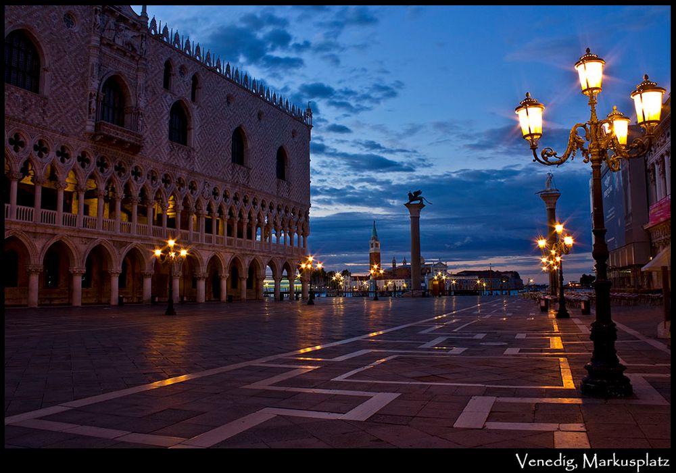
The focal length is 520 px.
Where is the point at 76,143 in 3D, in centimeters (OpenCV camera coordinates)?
(-1485, -528, 2945)

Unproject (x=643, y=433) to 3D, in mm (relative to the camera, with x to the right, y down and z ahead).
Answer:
(2379, 1536, 4039)

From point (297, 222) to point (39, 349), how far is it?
43591 mm

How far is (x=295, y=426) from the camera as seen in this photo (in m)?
4.43

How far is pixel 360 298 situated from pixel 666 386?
54.2m

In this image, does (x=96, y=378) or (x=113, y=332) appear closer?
(x=96, y=378)

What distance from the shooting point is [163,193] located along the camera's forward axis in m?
36.3

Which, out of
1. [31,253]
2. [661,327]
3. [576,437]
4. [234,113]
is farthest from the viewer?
[234,113]

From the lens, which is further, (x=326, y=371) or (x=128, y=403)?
(x=326, y=371)

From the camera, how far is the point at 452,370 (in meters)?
7.40

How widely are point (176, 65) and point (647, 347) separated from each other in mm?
36467

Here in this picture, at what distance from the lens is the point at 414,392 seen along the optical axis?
5.82 metres

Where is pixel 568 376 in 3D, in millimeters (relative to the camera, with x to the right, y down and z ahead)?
(3019, 1831, 6797)

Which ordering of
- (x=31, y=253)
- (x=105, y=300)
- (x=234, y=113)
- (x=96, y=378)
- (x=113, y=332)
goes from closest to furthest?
(x=96, y=378) → (x=113, y=332) → (x=31, y=253) → (x=105, y=300) → (x=234, y=113)

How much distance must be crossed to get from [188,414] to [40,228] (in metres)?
26.6

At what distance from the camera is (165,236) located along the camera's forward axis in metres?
36.2

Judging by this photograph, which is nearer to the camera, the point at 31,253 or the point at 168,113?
the point at 31,253

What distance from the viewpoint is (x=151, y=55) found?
35.6 meters

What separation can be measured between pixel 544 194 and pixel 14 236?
38719mm

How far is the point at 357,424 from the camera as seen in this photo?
14.8 ft

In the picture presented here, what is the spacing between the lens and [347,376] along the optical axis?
23.2ft

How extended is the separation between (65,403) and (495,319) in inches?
632

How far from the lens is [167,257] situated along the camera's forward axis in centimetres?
3556
